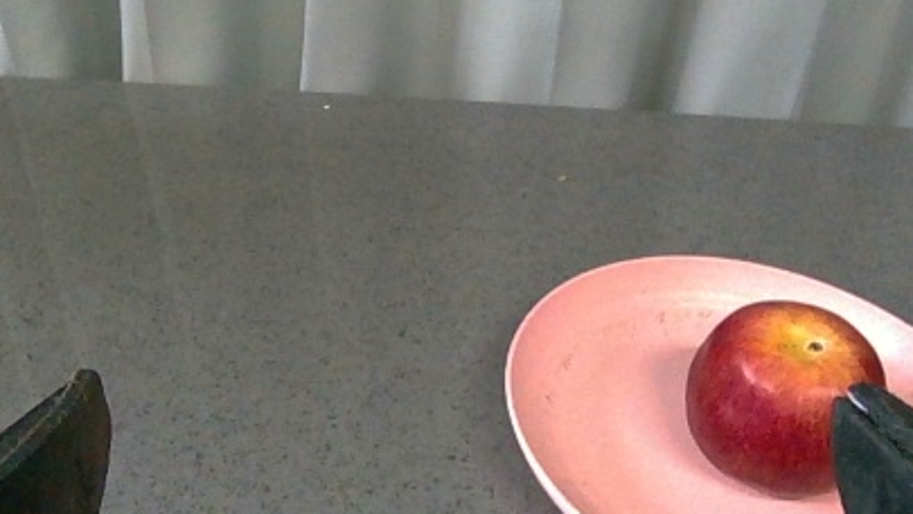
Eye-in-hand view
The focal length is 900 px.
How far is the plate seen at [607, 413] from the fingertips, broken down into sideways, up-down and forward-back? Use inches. 3.9 inches to the right / 8.8 inches down / 9.6 inches forward.
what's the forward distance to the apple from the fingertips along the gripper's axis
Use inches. 7.8 inches.
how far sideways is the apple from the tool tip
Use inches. 5.9 inches to the right.
